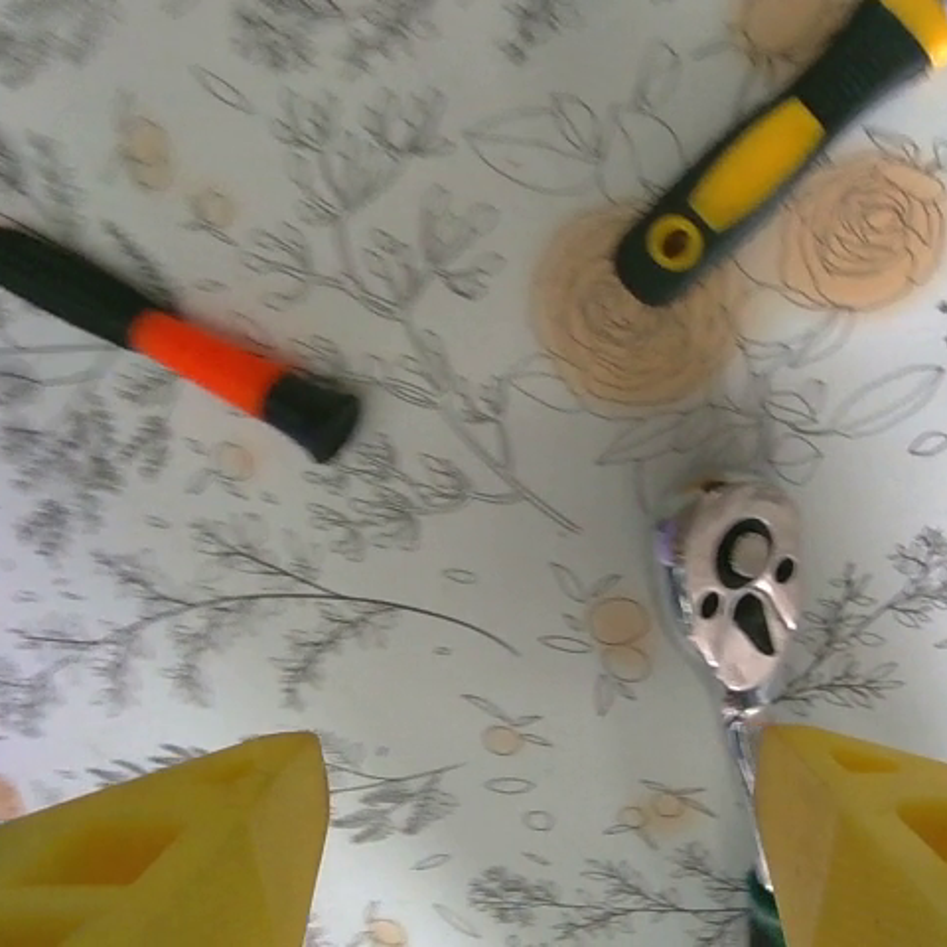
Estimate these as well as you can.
Would a sideways shift to the camera's right take the gripper toward or away from the orange screwdriver at <152, 340>?
Away from
If a gripper meant to grasp the rightmost of the ratchet wrench at <748, 582> or the orange screwdriver at <152, 340> in the image slipped onto the other one, which did it end up grasping?
The orange screwdriver
